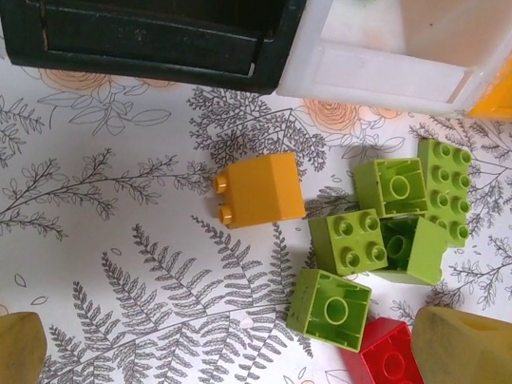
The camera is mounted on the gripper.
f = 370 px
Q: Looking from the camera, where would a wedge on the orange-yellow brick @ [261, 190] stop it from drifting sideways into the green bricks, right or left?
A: right
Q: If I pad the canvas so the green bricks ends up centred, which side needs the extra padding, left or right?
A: right
